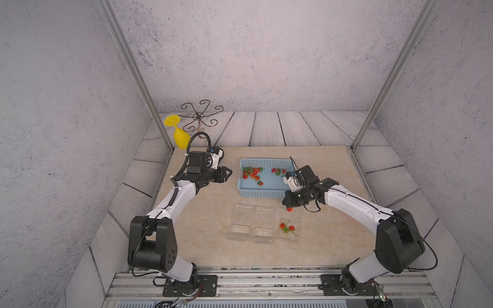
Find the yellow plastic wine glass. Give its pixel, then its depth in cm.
(180, 136), 95.4 cm
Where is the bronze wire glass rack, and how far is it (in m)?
(199, 116), 0.939 m
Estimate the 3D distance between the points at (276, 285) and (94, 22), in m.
1.169
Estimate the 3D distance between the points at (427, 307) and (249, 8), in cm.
128.2
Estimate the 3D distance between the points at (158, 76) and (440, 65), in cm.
114.8
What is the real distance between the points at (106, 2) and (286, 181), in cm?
95.2
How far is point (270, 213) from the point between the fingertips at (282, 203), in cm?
11.1
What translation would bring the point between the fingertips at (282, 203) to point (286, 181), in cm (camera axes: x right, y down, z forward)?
1.3, -10.3, -4.2
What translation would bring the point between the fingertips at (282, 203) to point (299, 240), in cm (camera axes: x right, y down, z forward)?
7.0, 15.9, -1.8
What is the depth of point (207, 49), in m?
0.841
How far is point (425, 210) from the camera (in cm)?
76.8
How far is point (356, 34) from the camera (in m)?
0.801
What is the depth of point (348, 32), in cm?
79.3
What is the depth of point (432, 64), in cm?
73.1
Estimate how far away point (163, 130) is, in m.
1.140
